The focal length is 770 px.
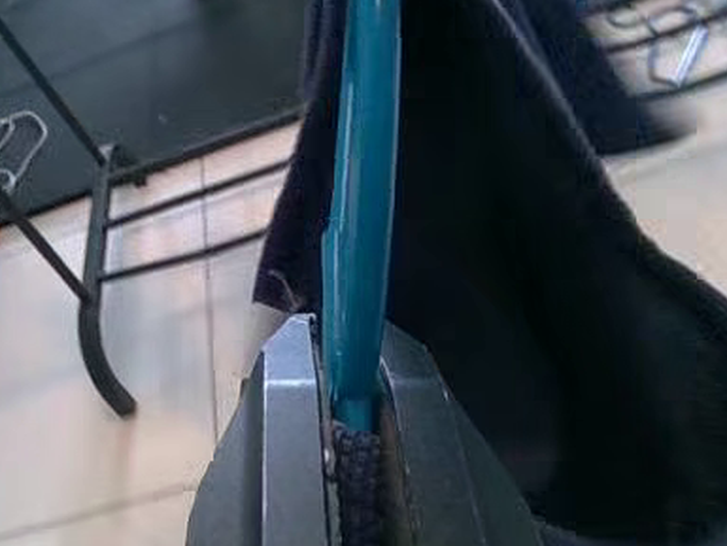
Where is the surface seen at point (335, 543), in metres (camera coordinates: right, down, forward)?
(-0.003, 0.024, 0.068)

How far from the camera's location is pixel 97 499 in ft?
3.065

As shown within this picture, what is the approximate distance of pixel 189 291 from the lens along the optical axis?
3.649ft

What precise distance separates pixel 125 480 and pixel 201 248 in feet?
1.221

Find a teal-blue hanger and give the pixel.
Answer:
(365, 186)

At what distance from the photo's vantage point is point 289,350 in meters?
0.088

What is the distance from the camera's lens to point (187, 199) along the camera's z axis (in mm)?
1032

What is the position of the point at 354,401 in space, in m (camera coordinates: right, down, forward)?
(-0.001, 0.014, 0.083)

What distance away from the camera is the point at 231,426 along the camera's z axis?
0.079 m

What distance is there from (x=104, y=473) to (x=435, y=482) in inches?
38.34

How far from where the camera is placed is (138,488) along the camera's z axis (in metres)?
0.932

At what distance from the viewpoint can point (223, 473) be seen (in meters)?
0.074

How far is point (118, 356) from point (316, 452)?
1058 mm

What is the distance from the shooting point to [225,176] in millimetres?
1244

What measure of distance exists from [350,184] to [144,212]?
1028mm
